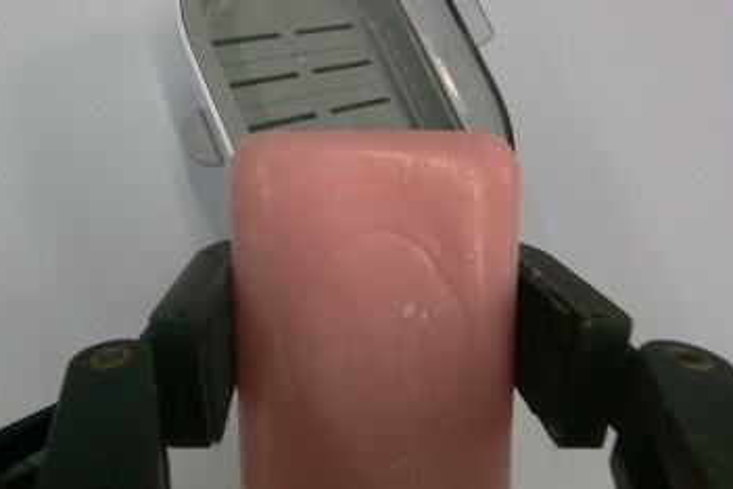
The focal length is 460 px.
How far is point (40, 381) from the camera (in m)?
0.16
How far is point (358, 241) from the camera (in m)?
0.08
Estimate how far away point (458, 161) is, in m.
0.08
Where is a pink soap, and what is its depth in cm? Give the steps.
Pixel: (372, 241)
Edge pixels: (237, 316), (514, 316)
Span in pixels = 514 - 237 = 277 px
Actual span: about 5.0 cm
Distance = focal length * actual span / span in pixels = 460 * 5.0 / 277 = 8.3 cm
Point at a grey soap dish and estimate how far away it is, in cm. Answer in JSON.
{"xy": [308, 65], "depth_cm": 16.3}
